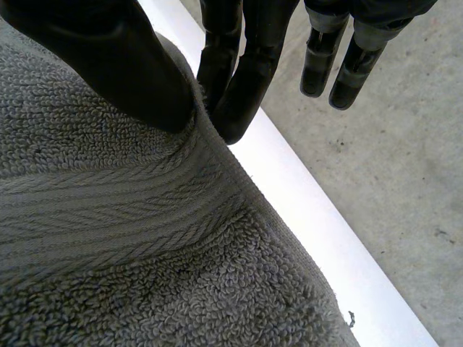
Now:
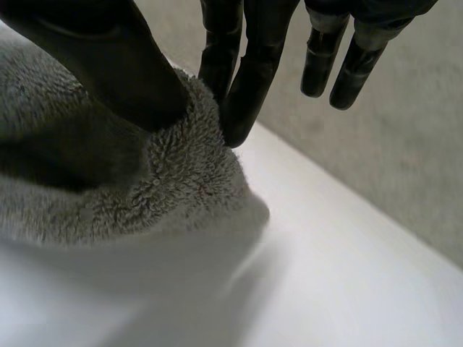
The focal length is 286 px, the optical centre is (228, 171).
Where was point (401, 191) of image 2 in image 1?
[425, 265]
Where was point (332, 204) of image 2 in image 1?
[329, 255]
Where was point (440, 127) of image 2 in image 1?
out of view
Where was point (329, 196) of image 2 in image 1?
[329, 242]
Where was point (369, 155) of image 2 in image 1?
[397, 204]
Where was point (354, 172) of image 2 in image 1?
[370, 219]
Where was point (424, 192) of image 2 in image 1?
[457, 276]
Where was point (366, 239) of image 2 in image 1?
[361, 324]
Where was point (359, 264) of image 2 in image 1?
out of view
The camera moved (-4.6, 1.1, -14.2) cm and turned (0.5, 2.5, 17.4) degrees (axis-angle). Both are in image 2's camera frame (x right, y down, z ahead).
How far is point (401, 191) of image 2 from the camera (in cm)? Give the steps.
Same point in image 1: (425, 265)
Lens distortion: small
Without the rotation = (425, 265) rotated by (-0.5, -2.5, -17.4) degrees = (426, 205)
Shift in x = 426 - 401 = 25 px
Pixels from centre = 426 - 228 = 198 px
Depth = (focal length * move right - pixels from centre * move ahead) / shift = (286 * (-4.6) - 198 * (-14.2)) / 25 = (-1315.6 - (-2811.6)) / 25 = 1496 / 25 = 59.8 cm
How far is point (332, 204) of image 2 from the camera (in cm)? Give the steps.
Same point in image 1: (329, 255)
Lens distortion: small
Without the rotation = (329, 255) rotated by (-0.5, -2.5, -17.4) degrees = (336, 225)
Shift in y = 225 - 204 = 21 px
Pixels from centre = 225 - 171 = 54 px
Depth = (focal length * move down - pixels from centre * move ahead) / shift = (286 * 1.1 - 54 * (-14.2)) / 21 = (314.6 - (-766.8)) / 21 = 1081.4 / 21 = 51.5 cm
